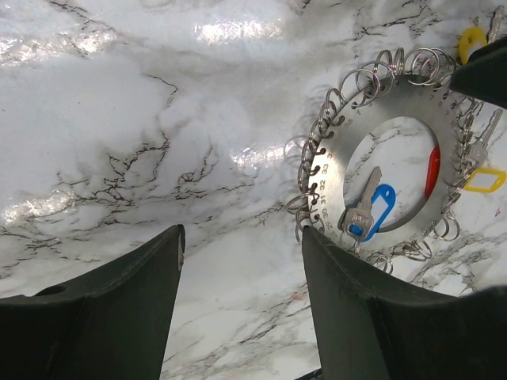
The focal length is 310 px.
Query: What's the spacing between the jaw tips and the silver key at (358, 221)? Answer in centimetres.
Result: It measures 10.6 centimetres.
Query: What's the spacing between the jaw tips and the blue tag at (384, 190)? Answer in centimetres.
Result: It measures 13.1 centimetres.
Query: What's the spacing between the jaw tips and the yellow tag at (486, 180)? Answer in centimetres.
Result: It measures 24.6 centimetres.
